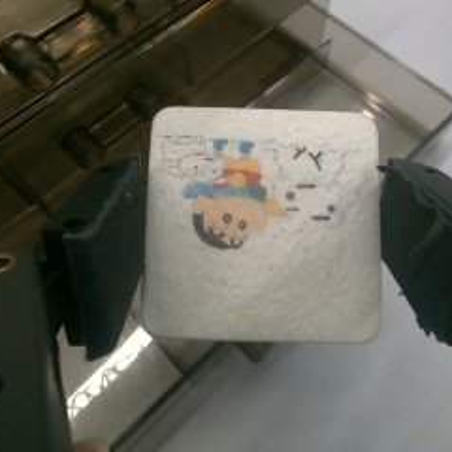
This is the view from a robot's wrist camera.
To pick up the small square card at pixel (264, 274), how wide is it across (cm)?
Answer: 6.0 cm.
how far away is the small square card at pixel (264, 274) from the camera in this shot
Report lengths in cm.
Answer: 10.4 cm.
